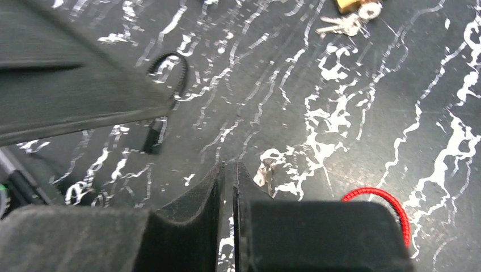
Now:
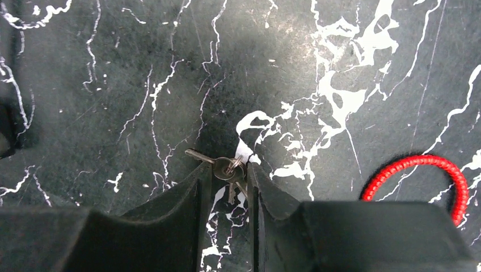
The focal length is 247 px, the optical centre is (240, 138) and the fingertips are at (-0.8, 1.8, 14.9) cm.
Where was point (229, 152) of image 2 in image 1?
[254, 170]
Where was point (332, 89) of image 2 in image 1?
[315, 142]
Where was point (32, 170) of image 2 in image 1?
[150, 165]
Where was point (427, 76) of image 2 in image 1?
[369, 141]
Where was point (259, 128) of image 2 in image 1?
[273, 159]
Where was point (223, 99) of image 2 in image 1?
[257, 140]
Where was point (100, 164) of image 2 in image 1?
[184, 167]
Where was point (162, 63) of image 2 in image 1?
[232, 120]
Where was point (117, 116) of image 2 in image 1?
[203, 142]
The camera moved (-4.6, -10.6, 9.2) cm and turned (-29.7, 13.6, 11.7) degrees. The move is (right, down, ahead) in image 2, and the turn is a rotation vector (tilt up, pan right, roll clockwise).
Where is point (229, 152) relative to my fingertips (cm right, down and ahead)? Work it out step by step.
Same point in image 1: (254, 170)
Lens distortion: small
Without the rotation = (254, 170) rotated by (29.7, -13.6, -11.7) degrees = (185, 39)
Disparity in y = 39 - 152 = -113 px
Pixels from centre = 39 - 138 = -99 px
Depth = (focal length * move down - pixels from centre * move ahead) / disparity = (247 * (-10.6) - (-99) * 9.2) / (-113) = (-2618.2 - (-910.8)) / (-113) = -1707.4 / (-113) = 15.1 cm
Right of the camera = (x - centre x) * depth / focal length = (229 - 240) * 15.1 / 247 = -0.7 cm
Down from the camera = (y - centre y) * depth / focal length = (152 - 138) * 15.1 / 247 = 0.9 cm
From the fingertips = (right, down, depth) - fingertips = (-0.7, 0.9, 15.1) - (-0.8, 1.8, 14.9) = (0.1, -0.9, 0.2) cm
Between the fingers? maybe
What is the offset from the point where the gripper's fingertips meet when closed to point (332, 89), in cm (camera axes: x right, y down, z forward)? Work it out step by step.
Same point in image 1: (315, 142)
Lens distortion: small
Without the rotation = (315, 142) rotated by (29.7, -13.6, -11.7) degrees = (245, -6)
Disparity in y = -6 - 89 = -95 px
Pixels from centre = -6 - 138 = -144 px
Depth = (focal length * move down - pixels from centre * move ahead) / disparity = (247 * (-10.6) - (-144) * 9.2) / (-95) = (-2618.2 - (-1324.8)) / (-95) = -1293.4 / (-95) = 13.6 cm
Right of the camera = (x - centre x) * depth / focal length = (332 - 240) * 13.6 / 247 = 5.1 cm
Down from the camera = (y - centre y) * depth / focal length = (89 - 138) * 13.6 / 247 = -2.7 cm
From the fingertips = (right, down, depth) - fingertips = (5.1, -2.7, 13.6) - (-0.8, 1.8, 14.9) = (5.9, -4.5, -1.3) cm
Between the fingers? no
